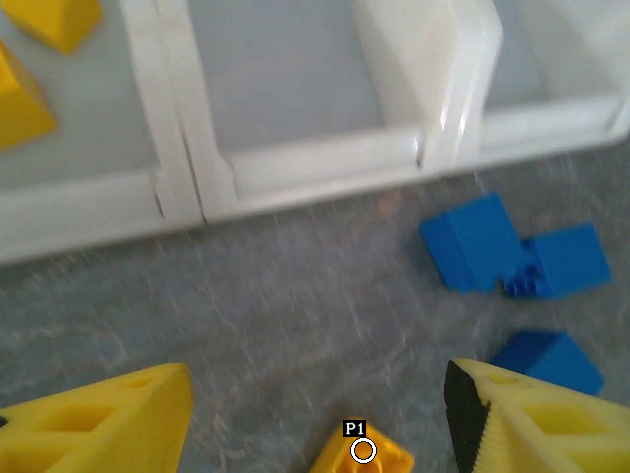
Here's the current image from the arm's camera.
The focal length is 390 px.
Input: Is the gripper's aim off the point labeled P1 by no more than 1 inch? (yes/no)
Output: no
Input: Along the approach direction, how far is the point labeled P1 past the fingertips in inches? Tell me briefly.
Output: Around 1.7 inches forward.
